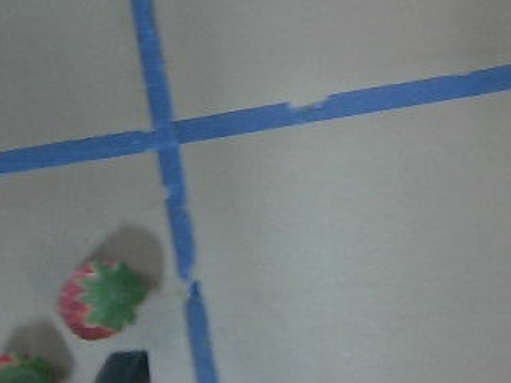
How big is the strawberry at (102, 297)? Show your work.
Physical span ≈ 3.3 cm
Edge pixels: (71, 329), (130, 270)
Apparent span = √((130 - 71)² + (329 - 270)²) = 83 px
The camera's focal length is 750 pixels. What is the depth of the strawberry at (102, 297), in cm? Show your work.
Depth = focal length × physical span / apparent span = 750 × 3.3 / 83 = 29.8 cm
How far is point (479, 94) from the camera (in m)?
0.300
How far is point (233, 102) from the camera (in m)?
0.311
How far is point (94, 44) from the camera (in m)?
0.315
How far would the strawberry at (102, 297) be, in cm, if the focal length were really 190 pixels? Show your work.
Depth = focal length × physical span / apparent span = 190 × 3.3 / 83 = 7.6 cm
